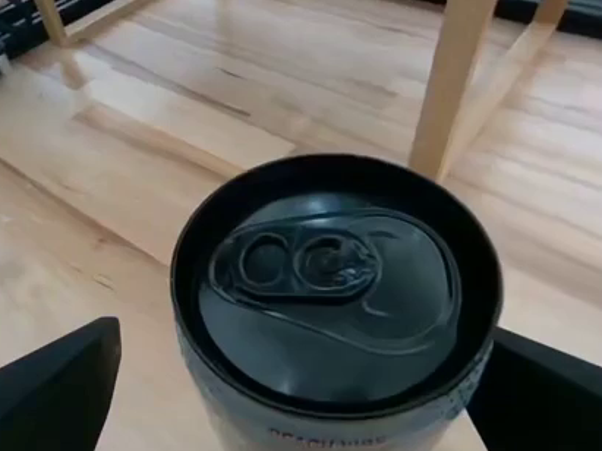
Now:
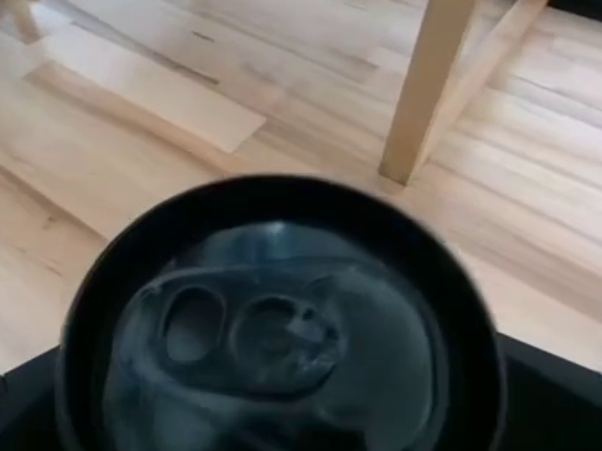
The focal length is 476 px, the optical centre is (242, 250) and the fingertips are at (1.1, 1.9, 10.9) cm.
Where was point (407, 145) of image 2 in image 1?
[429, 161]
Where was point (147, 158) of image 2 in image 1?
[184, 183]
